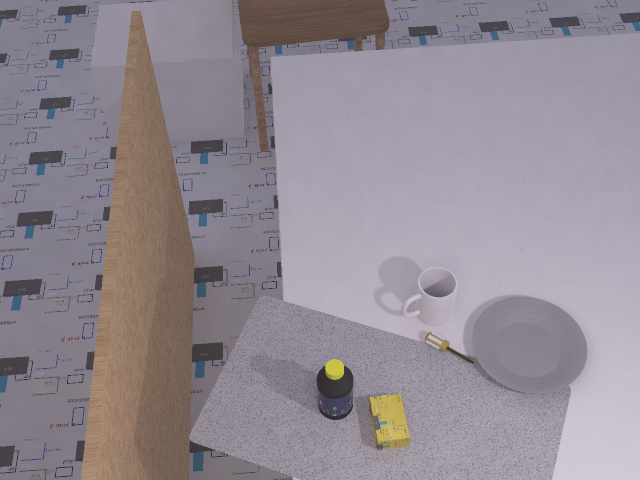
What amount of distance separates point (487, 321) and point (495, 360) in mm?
76

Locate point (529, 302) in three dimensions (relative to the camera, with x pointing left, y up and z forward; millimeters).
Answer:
(-378, -113, 1576)

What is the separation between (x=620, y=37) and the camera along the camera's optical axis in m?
2.07

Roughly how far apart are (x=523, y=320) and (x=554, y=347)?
0.07 meters

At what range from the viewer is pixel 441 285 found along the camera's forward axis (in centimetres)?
158.1

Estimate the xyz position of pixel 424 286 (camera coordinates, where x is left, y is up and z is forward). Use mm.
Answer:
(-189, -84, 1579)

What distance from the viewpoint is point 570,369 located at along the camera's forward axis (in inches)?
58.77

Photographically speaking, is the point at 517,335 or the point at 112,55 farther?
the point at 112,55

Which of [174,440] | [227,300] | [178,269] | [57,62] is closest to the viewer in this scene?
[174,440]

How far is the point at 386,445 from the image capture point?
1415mm

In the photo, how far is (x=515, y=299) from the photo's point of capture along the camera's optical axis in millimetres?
1578

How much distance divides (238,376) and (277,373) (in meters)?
0.07

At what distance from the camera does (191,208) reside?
275.0cm

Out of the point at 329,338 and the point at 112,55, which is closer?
the point at 329,338

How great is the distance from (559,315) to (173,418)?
928mm

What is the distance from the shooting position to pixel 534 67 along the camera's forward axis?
2.01 m

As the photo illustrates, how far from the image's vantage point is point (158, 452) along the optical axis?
5.851 ft
